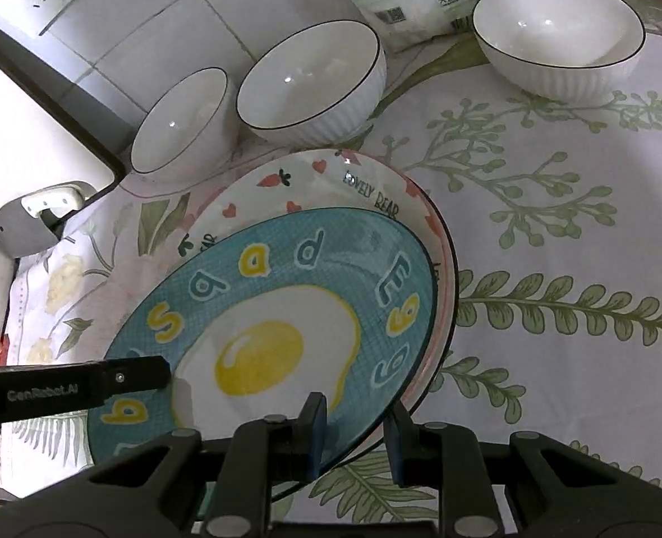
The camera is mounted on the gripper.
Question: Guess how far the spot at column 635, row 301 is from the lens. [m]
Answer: 0.185 metres

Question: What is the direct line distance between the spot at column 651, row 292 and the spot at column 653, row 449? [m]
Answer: 0.087 metres

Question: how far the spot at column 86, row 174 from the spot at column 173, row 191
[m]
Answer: 0.157 metres

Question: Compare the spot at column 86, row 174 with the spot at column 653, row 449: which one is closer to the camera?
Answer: the spot at column 653, row 449

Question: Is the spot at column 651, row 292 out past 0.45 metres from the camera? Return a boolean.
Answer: false

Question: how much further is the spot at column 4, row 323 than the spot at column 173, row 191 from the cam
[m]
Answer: 0.127 metres

